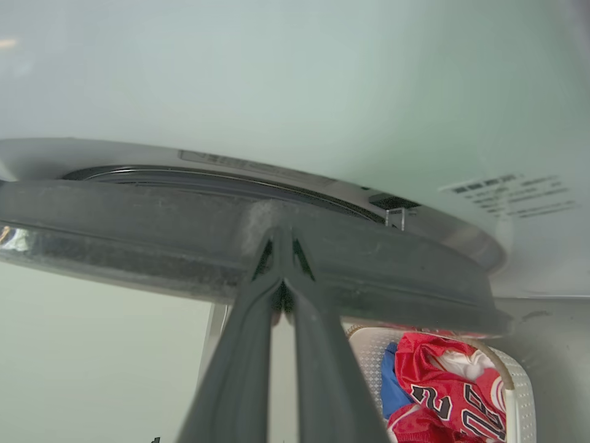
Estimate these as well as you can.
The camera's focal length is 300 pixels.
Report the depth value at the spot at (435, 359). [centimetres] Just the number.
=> 54.3
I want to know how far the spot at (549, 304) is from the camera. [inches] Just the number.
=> 19.5
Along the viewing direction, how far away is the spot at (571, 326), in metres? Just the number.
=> 0.469
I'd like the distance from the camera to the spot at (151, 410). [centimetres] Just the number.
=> 49.5
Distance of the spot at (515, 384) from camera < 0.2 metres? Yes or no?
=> No.
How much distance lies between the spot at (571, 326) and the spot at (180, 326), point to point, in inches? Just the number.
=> 24.4
